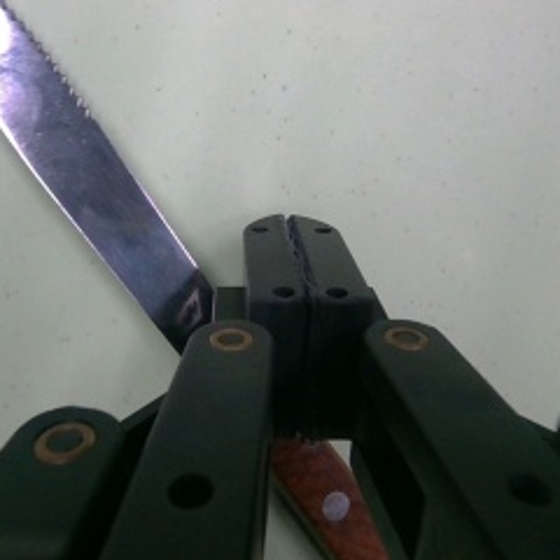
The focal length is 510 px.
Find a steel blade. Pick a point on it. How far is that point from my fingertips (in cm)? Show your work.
Where the fingertips would meet: pixel (274, 258), depth ≈ 10.8 cm
Steel blade: pixel (54, 134), depth ≈ 9.9 cm
Forward = object depth - fingertip depth = 9.9 - 10.8 = -0.9 cm
Right of the fingertips ≈ -4.3 cm
Down from the fingertips ≈ -2.4 cm
Total distance = sqrt(forward^2 + right^2 + down^2) = sqrt((-0.9)^2 + (-4.3)^2 + (-2.4)^2) = 5.0 cm
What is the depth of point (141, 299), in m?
0.103
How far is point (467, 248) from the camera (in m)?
0.119
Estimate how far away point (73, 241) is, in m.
0.100
